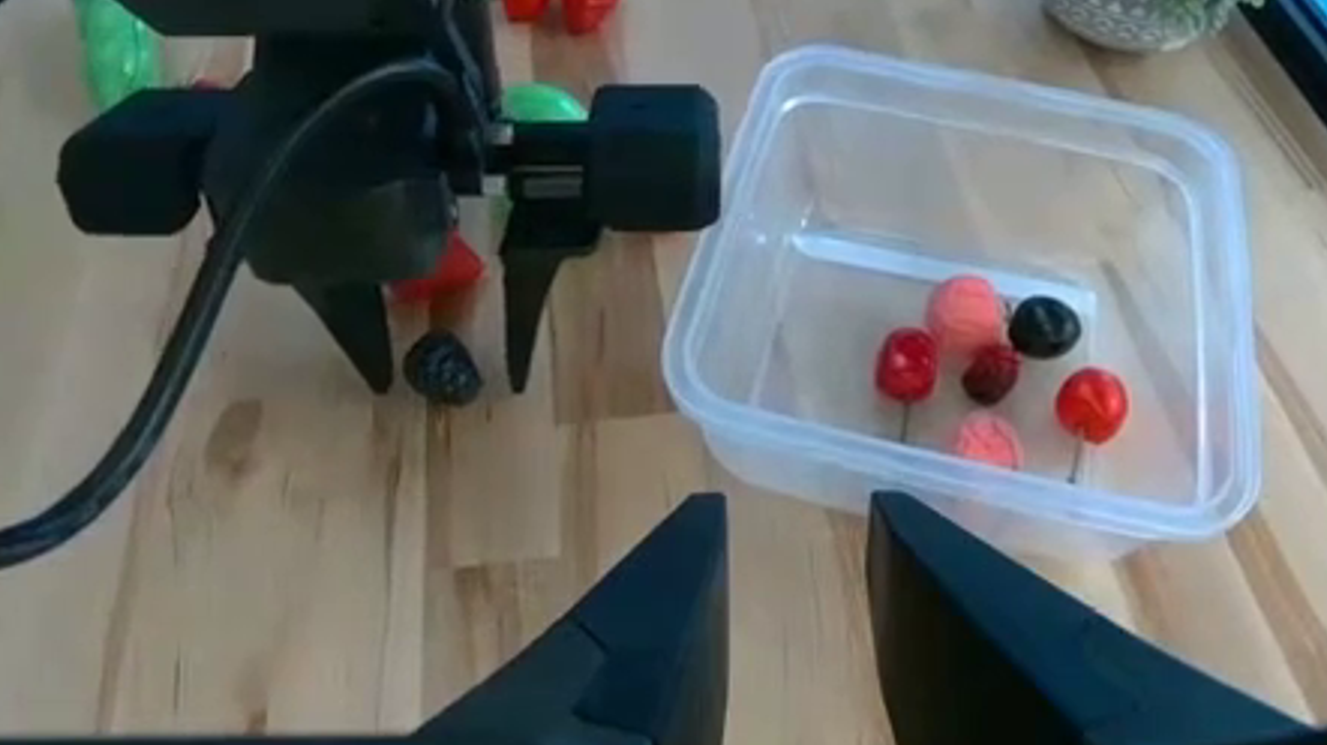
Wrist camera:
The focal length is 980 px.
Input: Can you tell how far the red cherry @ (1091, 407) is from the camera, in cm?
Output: 33.7 cm
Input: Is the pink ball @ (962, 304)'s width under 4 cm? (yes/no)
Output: yes
